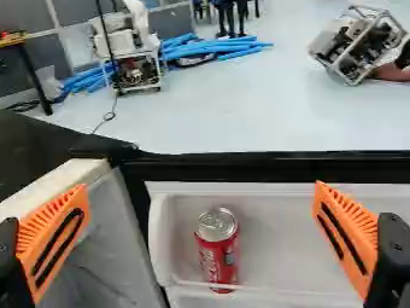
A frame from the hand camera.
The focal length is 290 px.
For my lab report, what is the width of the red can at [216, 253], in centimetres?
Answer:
4.5 centimetres
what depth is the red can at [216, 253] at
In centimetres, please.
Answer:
34.5 centimetres
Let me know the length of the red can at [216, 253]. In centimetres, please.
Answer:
9.8 centimetres
